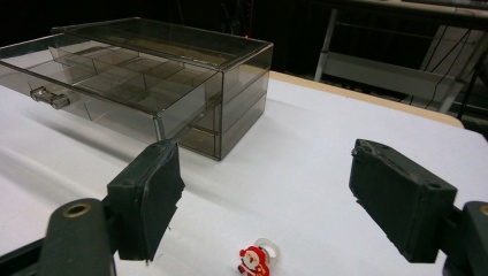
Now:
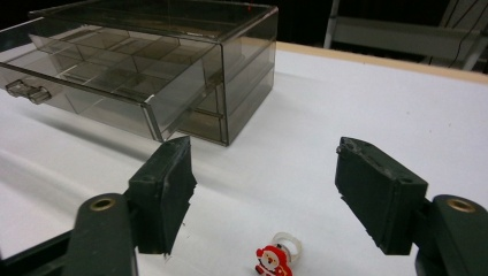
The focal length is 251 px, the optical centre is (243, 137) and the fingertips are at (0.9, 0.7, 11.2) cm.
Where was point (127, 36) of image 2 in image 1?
[136, 55]
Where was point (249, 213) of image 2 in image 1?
[235, 220]
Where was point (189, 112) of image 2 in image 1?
[189, 127]
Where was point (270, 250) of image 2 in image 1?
[252, 250]
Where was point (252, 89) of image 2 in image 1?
[246, 111]
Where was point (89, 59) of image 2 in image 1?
[102, 73]
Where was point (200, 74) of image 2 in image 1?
[202, 95]
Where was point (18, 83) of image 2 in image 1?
[41, 89]
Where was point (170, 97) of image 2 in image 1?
[175, 112]
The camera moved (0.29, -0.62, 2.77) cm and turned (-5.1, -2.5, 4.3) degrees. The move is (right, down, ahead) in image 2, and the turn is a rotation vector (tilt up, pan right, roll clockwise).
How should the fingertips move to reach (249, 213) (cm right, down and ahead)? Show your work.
Match in image 1: (235, 220)
Lens distortion: small
Corrected for the turn = (235, 220) rotated by (5.1, 2.5, -4.3) degrees = (251, 196)
Disparity in y = 196 - 213 = -17 px
Pixels from centre = 196 - 137 = 59 px
Depth = (focal length × move down - pixels from centre × move ahead) / disparity = (251 × (-0.62) - 59 × 2.77) / (-17) = (-155.62 - 163.43) / (-17) = -319.05 / (-17) = 18.8 cm
Right of the camera = (x - centre x) × depth / focal length = (249 - 243) × 18.8 / 251 = 0.4 cm
Down from the camera = (y - centre y) × depth / focal length = (213 - 137) × 18.8 / 251 = 5.7 cm
From the fingertips = (right, down, depth) - fingertips = (0.4, 5.7, 18.8) - (0.9, 0.7, 11.2) = (-0.5, 5.0, 7.6) cm
Between the fingers? no
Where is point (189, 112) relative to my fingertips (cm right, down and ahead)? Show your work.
Match in image 1: (189, 127)
Lens distortion: small, but the point shifts too little to triangulate reliably
Depth ≈ 18.0 cm
Right of the camera = (x - centre x) × depth / focal length = (189 - 243) × 18.0 / 251 = -3.9 cm
Down from the camera = (y - centre y) × depth / focal length = (112 - 137) × 18.0 / 251 = -1.8 cm
From the fingertips = (right, down, depth) - fingertips = (-3.9, -1.8, 18.0) - (0.9, 0.7, 11.2) = (-4.8, -2.5, 6.8) cm
Between the fingers? no
